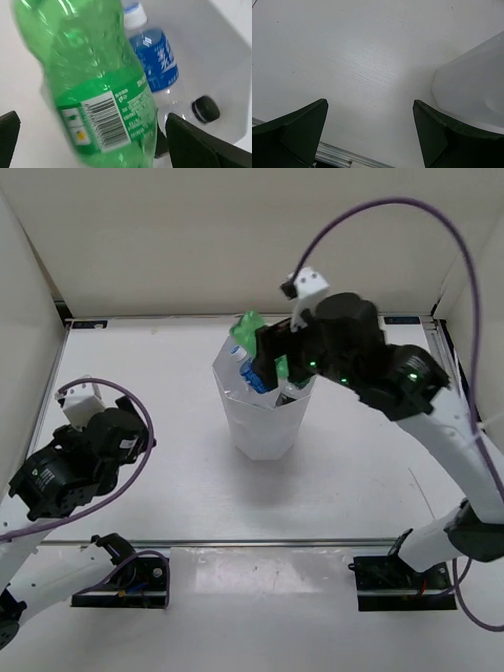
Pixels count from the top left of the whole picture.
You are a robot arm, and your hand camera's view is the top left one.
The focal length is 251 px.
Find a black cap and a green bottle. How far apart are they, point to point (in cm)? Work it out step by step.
Black cap: pixel (204, 109), depth: about 30.3 cm
Green bottle: pixel (89, 91), depth: about 17.3 cm
Gap in the image plane: about 13.6 cm
Depth gap = 30.3 - 17.3 = 13.0 cm
Straight-line distance = sqrt(gap in the image plane^2 + depth gap^2) = sqrt(13.6^2 + 13.0^2) = 18.8 cm
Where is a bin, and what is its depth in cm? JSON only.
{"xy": [223, 53], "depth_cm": 27.5}
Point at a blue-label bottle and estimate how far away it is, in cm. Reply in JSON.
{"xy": [153, 56], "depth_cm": 31.9}
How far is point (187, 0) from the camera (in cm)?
27.5
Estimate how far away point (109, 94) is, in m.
0.173
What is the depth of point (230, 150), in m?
0.091
